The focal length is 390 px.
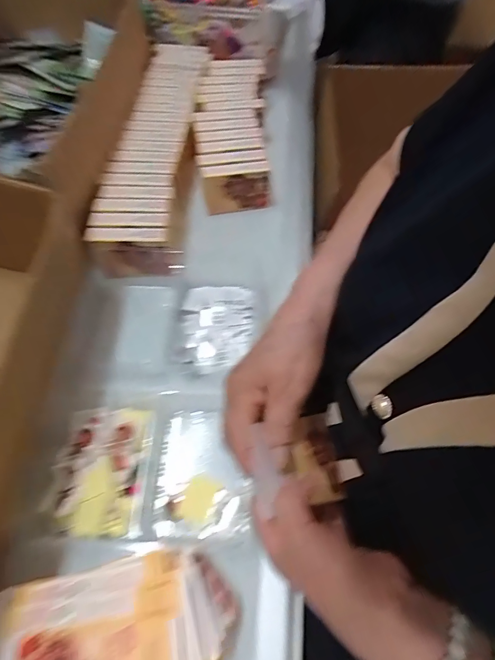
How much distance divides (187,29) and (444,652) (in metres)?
0.86

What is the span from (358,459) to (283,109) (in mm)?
601

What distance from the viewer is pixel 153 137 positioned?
545 millimetres

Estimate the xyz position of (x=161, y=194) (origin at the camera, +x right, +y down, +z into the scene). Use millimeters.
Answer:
(-108, -170, 492)

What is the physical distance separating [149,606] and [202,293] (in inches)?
12.34

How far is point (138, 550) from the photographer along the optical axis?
0.34 m

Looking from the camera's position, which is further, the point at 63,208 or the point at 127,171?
the point at 127,171

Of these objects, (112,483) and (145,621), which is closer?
(145,621)

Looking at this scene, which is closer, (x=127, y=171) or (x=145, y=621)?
(x=145, y=621)

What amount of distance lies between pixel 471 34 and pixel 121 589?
212.9cm

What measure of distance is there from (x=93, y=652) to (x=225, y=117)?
0.63 meters

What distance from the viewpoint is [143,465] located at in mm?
378

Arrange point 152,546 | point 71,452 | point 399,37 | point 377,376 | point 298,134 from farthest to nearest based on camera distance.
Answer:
point 399,37, point 298,134, point 71,452, point 152,546, point 377,376

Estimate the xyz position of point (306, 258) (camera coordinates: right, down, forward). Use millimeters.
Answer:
(97, -117, 635)

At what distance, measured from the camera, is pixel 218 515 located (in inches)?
14.31

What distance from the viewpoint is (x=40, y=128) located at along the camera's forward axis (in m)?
0.56

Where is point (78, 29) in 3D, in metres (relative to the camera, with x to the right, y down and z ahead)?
(-0.289, -0.513, 0.667)

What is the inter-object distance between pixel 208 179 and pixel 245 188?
2.10 inches

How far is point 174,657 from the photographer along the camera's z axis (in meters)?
0.27

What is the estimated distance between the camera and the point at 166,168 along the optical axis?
1.701 feet

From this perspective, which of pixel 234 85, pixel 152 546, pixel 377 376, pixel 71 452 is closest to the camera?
pixel 377 376

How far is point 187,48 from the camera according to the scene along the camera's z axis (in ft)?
2.18

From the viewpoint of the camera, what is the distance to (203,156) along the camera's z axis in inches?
20.74
